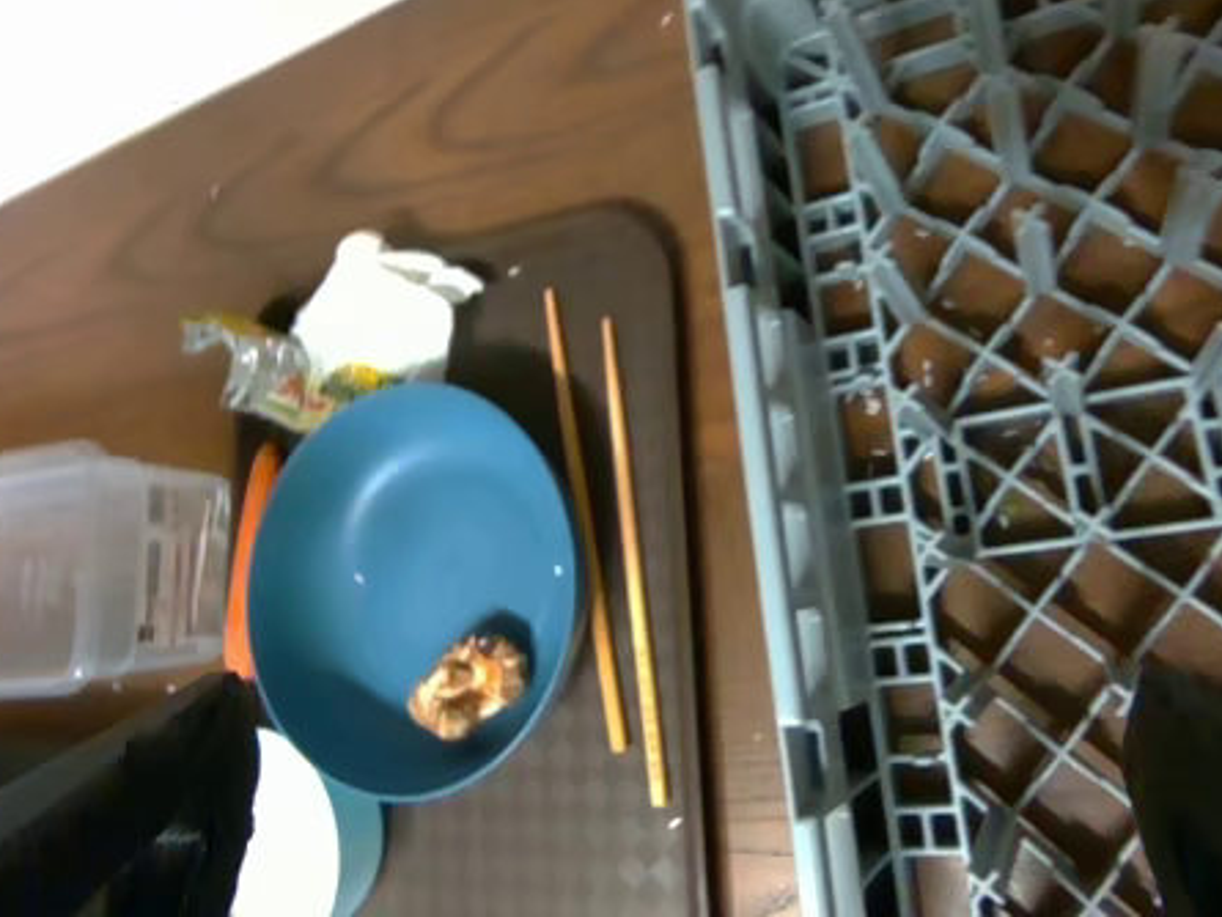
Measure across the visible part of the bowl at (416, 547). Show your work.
Physical size ~ 20.1 cm
Opposite edges: (416, 385), (416, 800)
Size in the image = 800 - 385 = 415 px
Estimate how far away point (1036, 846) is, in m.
0.339
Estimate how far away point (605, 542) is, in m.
0.448
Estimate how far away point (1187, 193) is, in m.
0.291
